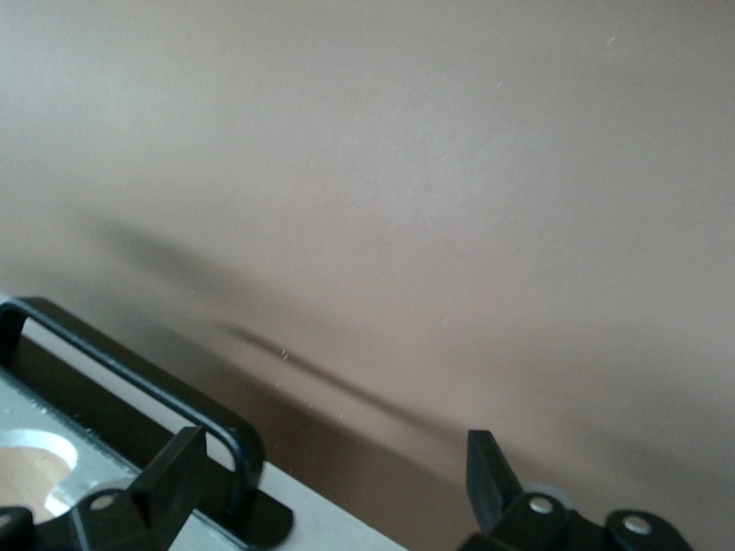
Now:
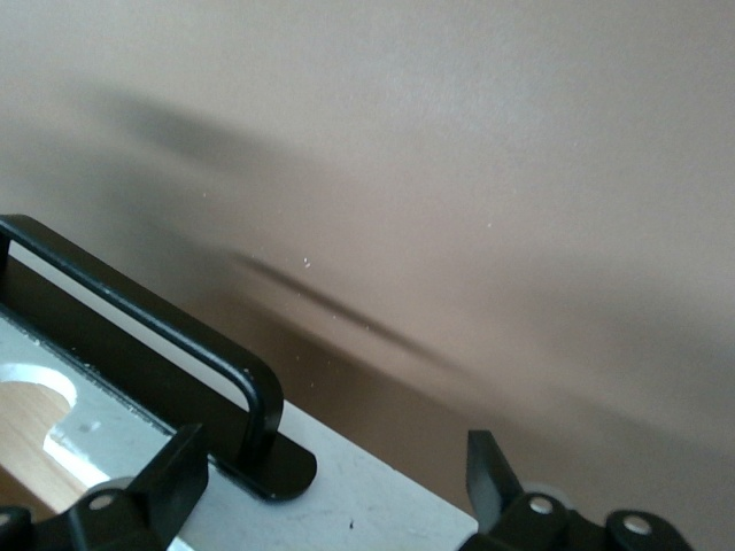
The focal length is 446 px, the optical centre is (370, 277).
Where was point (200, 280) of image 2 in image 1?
[196, 366]
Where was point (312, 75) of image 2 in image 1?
[291, 188]
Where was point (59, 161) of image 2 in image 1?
[67, 263]
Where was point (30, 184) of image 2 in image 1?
[40, 284]
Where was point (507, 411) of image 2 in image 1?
hidden
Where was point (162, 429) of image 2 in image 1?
hidden
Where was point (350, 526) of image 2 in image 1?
out of view
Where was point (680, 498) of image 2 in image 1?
out of view
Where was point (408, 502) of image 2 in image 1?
out of view
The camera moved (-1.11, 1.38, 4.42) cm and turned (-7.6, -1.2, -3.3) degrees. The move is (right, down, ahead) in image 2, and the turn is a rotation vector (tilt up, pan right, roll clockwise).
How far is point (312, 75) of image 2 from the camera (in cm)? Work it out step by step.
Match in image 1: (291, 188)
Lens distortion: small
Without the rotation = (291, 188) rotated by (7.6, 1.2, 3.3) degrees = (305, 121)
Parallax in y = 121 − 75 = 46 px
Pixels from centre = 121 − 277 = -156 px
Depth = (focal length × move down − pixels from centre × move ahead) / parallax = (446 × 1.38 − (-156) × 4.42) / 46 = (615.48 − (-689.52)) / 46 = 1305 / 46 = 28.4 cm
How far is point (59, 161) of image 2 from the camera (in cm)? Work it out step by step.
Match in image 1: (67, 263)
Lens distortion: small
Without the rotation = (67, 263) rotated by (7.6, 1.2, 3.3) degrees = (79, 187)
Parallax in y = 187 − 161 = 26 px
Pixels from centre = 187 − 277 = -90 px
Depth = (focal length × move down − pixels from centre × move ahead) / parallax = (446 × 1.38 − (-90) × 4.42) / 26 = (615.48 − (-397.8)) / 26 = 1013.28 / 26 = 39.0 cm
